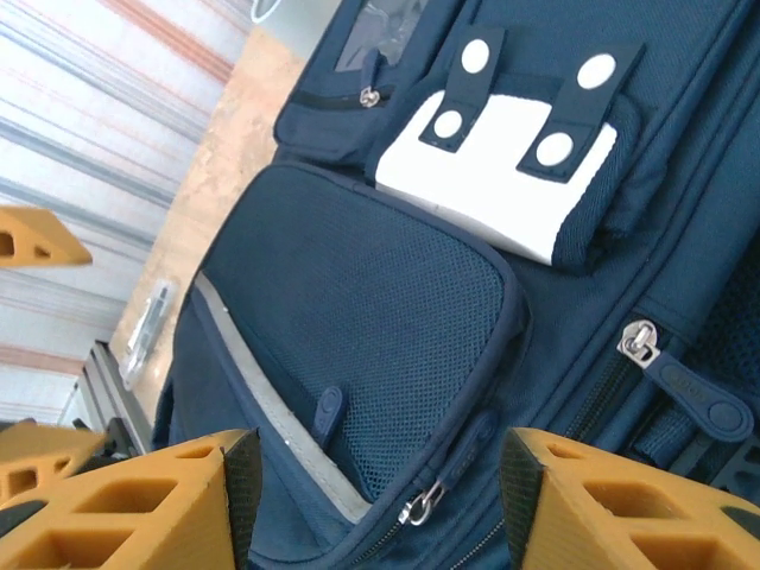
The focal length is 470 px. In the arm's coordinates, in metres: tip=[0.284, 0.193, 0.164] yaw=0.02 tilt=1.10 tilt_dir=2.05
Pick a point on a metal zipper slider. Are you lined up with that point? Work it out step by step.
Metal zipper slider: pixel (416, 513)
Spot straight below the gripper: (520, 476)
Offset right in the image ≈ -0.041 m
Offset up in the image ≈ -0.009 m
Image right, in the arm's axes = (cos(yaw), sin(yaw)) = (cos(0.02), sin(0.02)) = (1.000, 0.020)
Image up, in the arm's axes = (-sin(yaw), cos(yaw)) = (-0.020, 1.000)
Move = offset right × image right + offset up × image up = -0.041 × (1.000, 0.020) + (-0.009) × (-0.020, 1.000) = (-0.041, -0.010) m
New position = tip + move = (0.284, 0.193) + (-0.041, -0.010) = (0.243, 0.183) m
Length of the move = √((-0.041)² + (-0.010)²) = 0.042 m
Lined up (within 0.02 m)? 0.042 ≥ 0.02, so no
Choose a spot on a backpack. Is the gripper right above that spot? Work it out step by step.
Backpack: pixel (494, 234)
Spot straight below the gripper: (520, 476)
Offset right in the image ≈ -0.001 m
Offset up in the image ≈ 0.086 m
Image right, in the arm's axes = (cos(yaw), sin(yaw)) = (cos(0.02), sin(0.02)) = (1.000, 0.020)
Image up, in the arm's axes = (-sin(yaw), cos(yaw)) = (-0.020, 1.000)
Move = offset right × image right + offset up × image up = -0.001 × (1.000, 0.020) + 0.086 × (-0.020, 1.000) = (-0.003, 0.086) m
New position = tip + move = (0.284, 0.193) + (-0.003, 0.086) = (0.281, 0.279) m
Length of the move = √((-0.003)² + 0.086²) = 0.086 m
Lined up (within 0.02 m)? 0.086 ≥ 0.02, so no
